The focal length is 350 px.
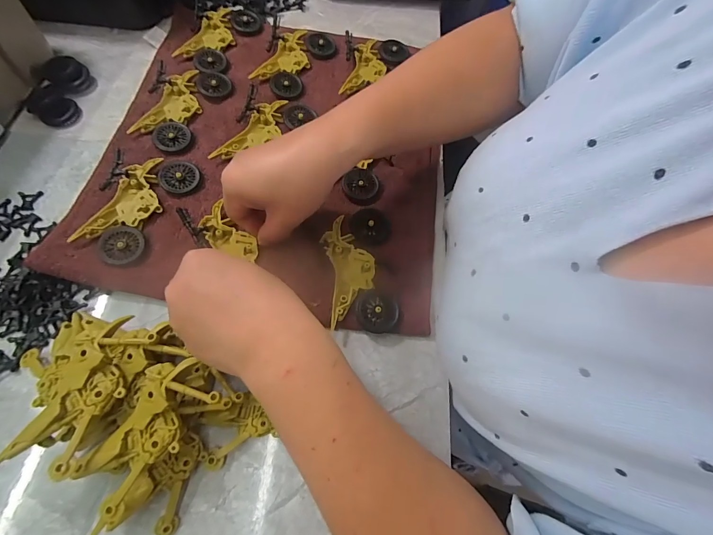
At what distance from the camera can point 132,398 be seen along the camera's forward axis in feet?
0.780

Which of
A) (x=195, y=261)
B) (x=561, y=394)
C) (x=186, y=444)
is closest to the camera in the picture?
(x=561, y=394)

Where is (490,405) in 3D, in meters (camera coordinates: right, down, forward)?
(0.085, 0.088, 0.219)

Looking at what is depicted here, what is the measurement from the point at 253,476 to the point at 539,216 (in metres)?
0.262

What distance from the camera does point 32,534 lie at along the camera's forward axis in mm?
226

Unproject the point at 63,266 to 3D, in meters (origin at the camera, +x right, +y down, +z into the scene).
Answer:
(-0.241, -0.001, 0.285)

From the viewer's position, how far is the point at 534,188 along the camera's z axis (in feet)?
0.694

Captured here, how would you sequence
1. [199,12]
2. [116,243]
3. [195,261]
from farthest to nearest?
[199,12] > [116,243] > [195,261]

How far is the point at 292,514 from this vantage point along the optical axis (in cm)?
24.4

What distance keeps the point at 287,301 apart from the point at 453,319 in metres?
0.118

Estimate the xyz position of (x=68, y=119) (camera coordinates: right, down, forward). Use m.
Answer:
(-0.312, -0.161, 0.375)

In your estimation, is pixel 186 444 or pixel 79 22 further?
pixel 79 22

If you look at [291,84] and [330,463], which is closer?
[330,463]

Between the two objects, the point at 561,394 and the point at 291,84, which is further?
the point at 291,84

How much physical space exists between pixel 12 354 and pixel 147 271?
0.112 m

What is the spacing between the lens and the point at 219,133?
1.237ft

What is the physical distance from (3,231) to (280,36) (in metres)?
0.360

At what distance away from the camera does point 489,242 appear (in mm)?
235

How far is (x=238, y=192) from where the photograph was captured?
0.841 feet

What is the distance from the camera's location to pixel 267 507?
24.4cm

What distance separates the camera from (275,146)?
0.818ft

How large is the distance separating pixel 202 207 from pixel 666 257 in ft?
1.125

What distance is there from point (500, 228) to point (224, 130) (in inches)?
12.18
